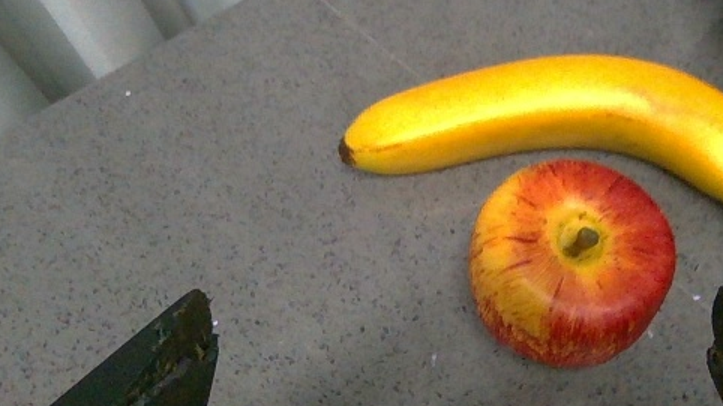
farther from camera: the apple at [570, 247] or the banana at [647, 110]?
banana
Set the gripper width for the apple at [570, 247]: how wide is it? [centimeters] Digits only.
6.3
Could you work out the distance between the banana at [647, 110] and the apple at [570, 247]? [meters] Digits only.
0.091
